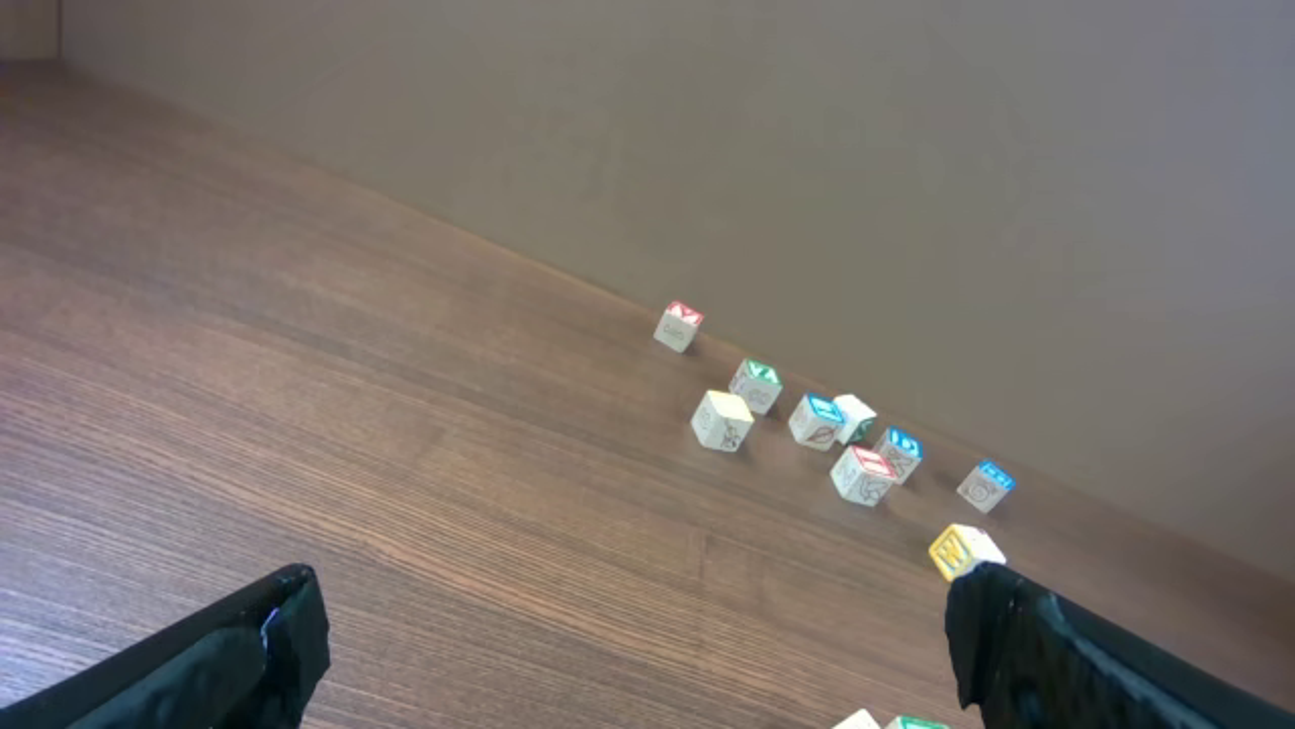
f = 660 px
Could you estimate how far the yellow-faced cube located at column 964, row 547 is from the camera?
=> 17.6 in or so.
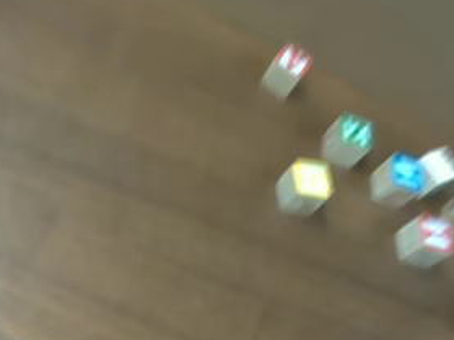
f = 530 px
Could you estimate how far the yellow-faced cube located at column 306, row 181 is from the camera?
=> 16.7 in or so.
